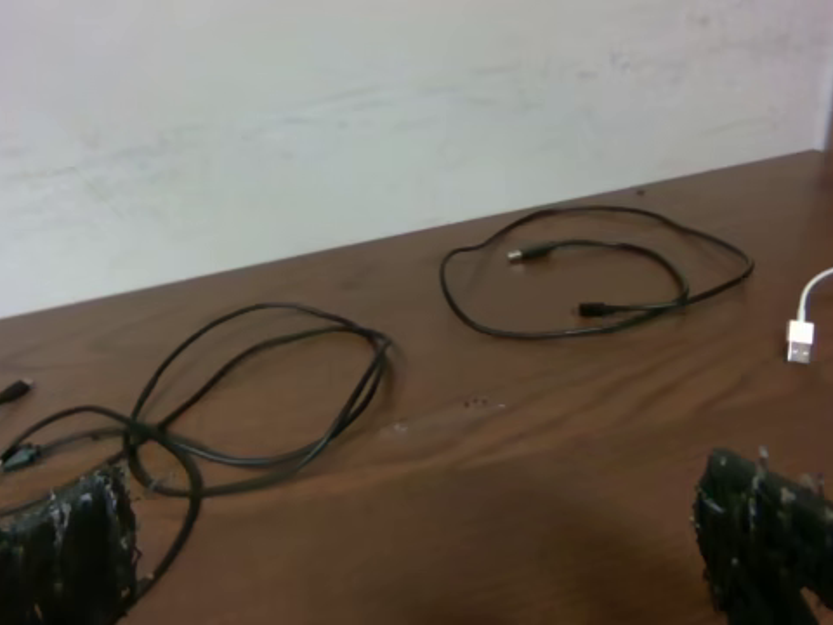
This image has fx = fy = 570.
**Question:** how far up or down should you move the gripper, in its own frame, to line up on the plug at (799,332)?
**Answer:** 0.087 m down.

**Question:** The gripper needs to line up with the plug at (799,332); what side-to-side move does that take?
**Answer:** 0.247 m to the right.

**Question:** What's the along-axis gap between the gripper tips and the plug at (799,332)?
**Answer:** 0.243 m.

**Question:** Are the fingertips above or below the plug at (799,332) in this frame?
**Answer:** Below.

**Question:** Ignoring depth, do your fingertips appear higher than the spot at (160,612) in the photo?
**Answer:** Yes.

